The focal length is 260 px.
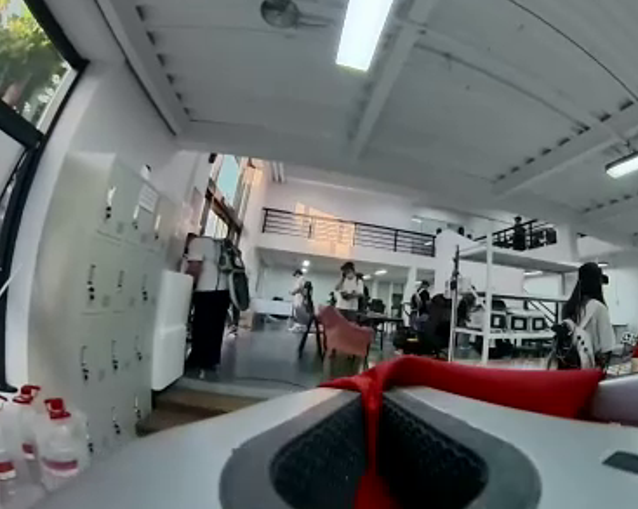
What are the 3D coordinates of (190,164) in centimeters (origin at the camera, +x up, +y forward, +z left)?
(111.8, 312.4, 162.2)

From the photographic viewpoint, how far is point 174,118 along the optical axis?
234.0 cm

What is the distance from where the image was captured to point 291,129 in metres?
2.589

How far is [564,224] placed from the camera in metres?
2.769

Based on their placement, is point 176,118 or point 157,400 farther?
point 176,118

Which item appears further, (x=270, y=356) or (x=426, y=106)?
(x=270, y=356)

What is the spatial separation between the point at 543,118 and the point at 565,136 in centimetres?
37.7

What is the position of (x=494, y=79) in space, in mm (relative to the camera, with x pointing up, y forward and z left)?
(1292, 1409, -1198)

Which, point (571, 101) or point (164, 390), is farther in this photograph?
point (164, 390)

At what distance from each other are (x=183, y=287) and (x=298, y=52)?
2.162 meters

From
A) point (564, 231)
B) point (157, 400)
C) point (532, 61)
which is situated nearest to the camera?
point (532, 61)

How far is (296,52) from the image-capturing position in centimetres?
163.7

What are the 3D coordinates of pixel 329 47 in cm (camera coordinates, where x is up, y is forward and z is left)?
(142.3, 154.8, -2.2)

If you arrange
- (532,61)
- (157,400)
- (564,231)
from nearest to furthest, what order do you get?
(532,61), (157,400), (564,231)

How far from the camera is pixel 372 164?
2.679m

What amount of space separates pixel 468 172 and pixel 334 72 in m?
1.971

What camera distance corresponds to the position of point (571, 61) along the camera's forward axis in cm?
100.5

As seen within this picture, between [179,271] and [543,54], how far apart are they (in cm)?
346.1

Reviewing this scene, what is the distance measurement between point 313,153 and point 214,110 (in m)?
1.089

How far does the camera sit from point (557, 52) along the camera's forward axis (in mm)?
1005

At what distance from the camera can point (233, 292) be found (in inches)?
103.90

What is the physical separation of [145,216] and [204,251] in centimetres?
94.6

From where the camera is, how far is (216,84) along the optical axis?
2050 mm
